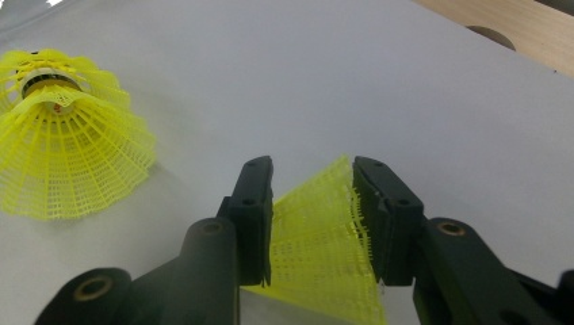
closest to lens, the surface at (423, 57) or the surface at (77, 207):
The surface at (77, 207)
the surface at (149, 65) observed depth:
19.7 cm
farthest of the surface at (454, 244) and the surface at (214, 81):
The surface at (214, 81)
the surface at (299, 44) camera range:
20.6 cm
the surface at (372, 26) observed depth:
21.3 cm
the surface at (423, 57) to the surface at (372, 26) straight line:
4.4 cm
